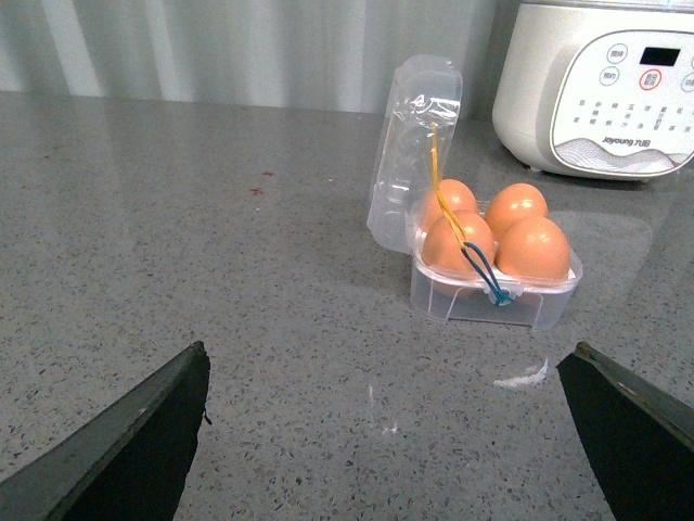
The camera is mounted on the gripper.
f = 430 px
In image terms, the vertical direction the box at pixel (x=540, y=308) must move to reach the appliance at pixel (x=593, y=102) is up.
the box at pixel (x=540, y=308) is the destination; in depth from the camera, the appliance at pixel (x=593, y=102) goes closer
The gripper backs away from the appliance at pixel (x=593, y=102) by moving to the left.
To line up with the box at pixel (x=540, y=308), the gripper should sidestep right.
